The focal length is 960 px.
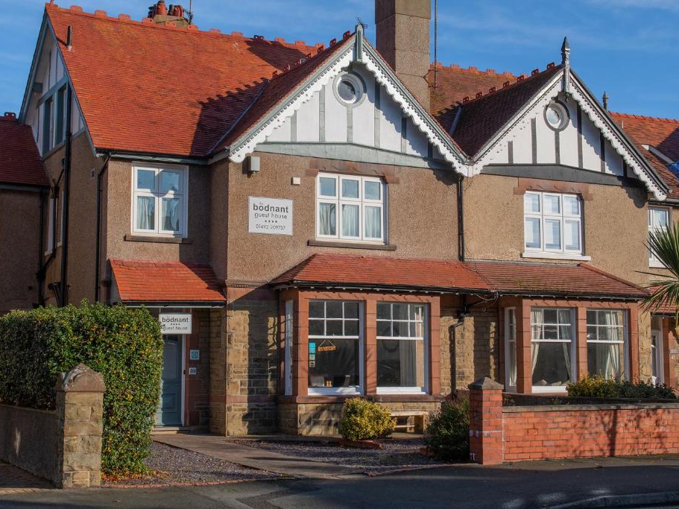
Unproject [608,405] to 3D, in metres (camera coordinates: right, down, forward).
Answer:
(4.54, 2.56, 16.25)

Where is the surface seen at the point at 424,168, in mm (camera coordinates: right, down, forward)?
(1960, -1995, 22211)

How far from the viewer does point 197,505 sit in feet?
37.1

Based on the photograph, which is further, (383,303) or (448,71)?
(448,71)

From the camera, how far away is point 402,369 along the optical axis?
21.0 meters

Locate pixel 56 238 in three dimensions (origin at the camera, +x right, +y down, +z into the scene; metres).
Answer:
(-6.92, -0.38, 23.58)

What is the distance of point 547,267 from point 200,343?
859cm

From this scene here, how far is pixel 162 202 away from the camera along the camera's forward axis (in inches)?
814

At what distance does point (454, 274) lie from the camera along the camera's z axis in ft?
70.8

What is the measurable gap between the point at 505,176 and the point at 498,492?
1201 centimetres

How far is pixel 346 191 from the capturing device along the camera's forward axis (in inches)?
846

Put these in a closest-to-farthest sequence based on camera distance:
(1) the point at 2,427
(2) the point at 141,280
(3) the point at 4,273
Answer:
(1) the point at 2,427, (2) the point at 141,280, (3) the point at 4,273

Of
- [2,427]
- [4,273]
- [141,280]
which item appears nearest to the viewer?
[2,427]

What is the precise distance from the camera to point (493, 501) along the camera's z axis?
39.0 ft

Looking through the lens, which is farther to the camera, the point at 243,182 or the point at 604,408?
the point at 243,182

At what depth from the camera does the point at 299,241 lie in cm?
2080

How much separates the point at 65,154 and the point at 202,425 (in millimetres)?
7429

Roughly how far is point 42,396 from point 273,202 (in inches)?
317

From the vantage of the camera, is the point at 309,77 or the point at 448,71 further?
the point at 448,71

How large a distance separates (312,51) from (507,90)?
545 cm

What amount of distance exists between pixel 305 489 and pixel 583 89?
14302 mm

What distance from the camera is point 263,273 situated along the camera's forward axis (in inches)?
801

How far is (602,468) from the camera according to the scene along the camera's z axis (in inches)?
583
